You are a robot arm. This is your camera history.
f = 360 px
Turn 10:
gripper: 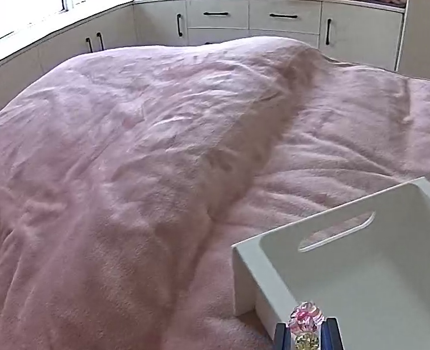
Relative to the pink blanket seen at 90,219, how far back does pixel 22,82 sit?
102.2 centimetres
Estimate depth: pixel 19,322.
30.9 centimetres
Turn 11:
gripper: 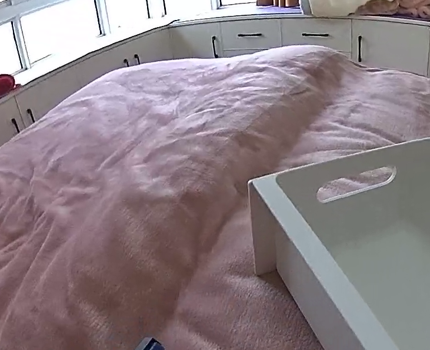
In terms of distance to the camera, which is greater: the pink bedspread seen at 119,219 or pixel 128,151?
pixel 128,151
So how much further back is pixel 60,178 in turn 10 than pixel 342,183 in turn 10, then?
11.5 centimetres
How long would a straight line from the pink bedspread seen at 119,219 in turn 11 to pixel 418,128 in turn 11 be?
45.9 centimetres
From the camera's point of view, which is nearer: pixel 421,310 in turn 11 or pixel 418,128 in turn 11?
pixel 421,310 in turn 11
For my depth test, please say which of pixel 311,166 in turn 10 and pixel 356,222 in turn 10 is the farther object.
pixel 311,166 in turn 10
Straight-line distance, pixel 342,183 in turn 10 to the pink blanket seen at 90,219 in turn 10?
30.6 centimetres
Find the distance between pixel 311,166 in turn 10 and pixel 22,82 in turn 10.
144.3 centimetres
